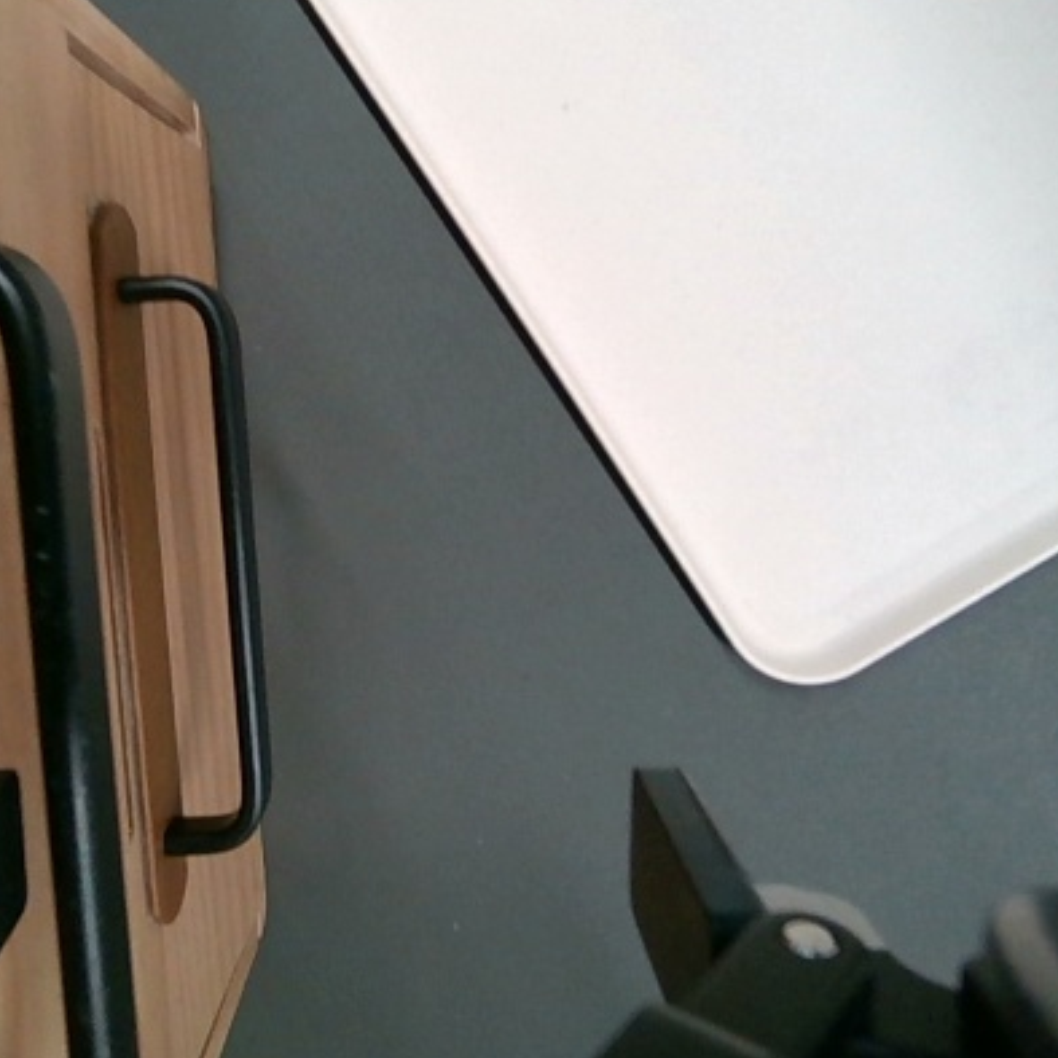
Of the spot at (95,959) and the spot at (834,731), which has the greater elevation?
The spot at (95,959) is higher.
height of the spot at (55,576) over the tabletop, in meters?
It's 0.278 m up.
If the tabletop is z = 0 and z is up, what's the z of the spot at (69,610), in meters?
Its height is 0.278 m.
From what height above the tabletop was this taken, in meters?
The camera is at 0.416 m.
